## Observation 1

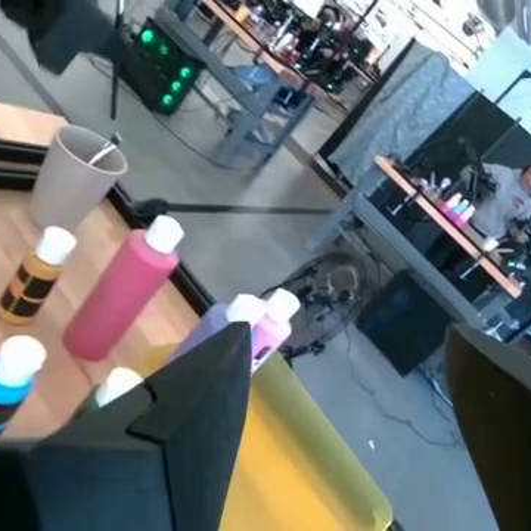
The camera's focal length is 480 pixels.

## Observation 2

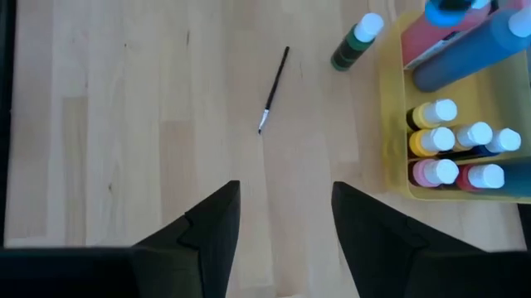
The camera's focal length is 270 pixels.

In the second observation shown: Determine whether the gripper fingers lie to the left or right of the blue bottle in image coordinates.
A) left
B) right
A)
